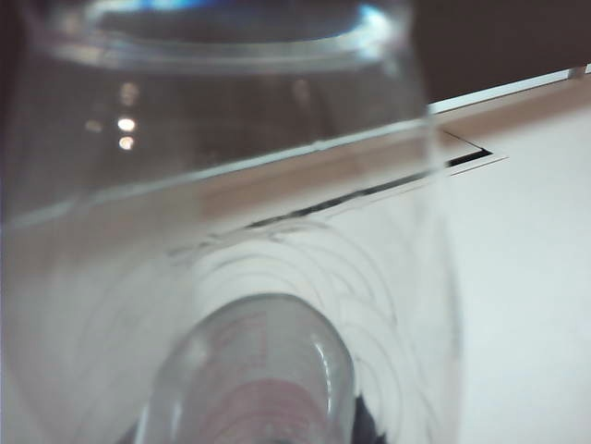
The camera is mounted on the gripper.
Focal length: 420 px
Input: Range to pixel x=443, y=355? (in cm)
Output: 26.3 centimeters.
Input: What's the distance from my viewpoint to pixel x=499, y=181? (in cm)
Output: 43.7 centimeters, roughly.
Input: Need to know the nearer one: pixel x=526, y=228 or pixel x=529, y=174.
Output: Pixel x=526, y=228 is closer to the camera.
